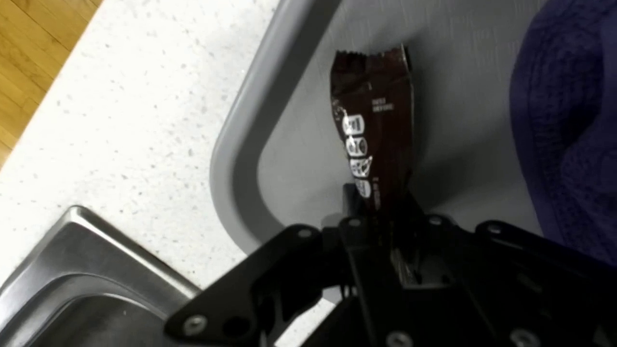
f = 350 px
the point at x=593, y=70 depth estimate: 5.3 inches
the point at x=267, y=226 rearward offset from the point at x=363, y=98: 2.5 inches
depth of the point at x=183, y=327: 3.2 inches
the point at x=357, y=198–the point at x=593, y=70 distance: 4.0 inches
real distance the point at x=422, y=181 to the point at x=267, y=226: 3.3 inches
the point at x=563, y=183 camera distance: 6.2 inches
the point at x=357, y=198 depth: 5.8 inches
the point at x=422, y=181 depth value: 6.9 inches
